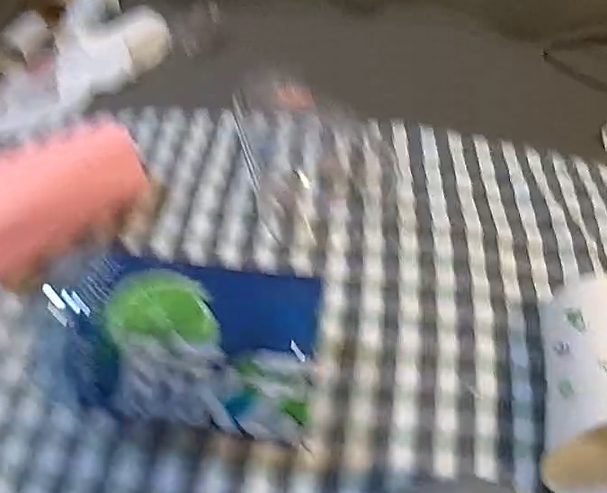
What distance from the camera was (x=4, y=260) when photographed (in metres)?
0.25

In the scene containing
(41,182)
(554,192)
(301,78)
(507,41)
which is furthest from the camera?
(507,41)

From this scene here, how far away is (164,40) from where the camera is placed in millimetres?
851

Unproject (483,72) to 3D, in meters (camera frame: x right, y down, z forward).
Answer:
(0.285, -0.292, 0.835)

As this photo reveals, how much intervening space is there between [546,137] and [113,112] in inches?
23.84

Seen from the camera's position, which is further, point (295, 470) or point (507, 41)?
point (507, 41)

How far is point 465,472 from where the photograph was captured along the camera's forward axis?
212mm

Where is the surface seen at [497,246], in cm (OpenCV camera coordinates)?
(10.9, -0.3, 29.9)

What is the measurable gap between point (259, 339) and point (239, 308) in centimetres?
1.4

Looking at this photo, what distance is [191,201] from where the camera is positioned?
318 millimetres

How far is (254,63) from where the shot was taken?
2.706 feet

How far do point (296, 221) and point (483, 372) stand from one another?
0.425 ft

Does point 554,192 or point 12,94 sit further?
point 12,94

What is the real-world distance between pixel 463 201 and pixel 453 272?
0.06 metres

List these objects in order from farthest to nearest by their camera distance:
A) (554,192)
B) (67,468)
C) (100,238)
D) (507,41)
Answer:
1. (507,41)
2. (554,192)
3. (100,238)
4. (67,468)

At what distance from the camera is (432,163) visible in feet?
1.13

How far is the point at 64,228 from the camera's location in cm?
27.3

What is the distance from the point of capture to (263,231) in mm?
302

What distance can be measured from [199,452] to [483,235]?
193 mm

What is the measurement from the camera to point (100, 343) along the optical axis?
183 millimetres

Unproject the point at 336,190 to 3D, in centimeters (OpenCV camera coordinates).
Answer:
(1.9, -3.3, 32.6)

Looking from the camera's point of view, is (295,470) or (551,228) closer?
(295,470)

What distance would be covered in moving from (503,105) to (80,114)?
1.996 ft
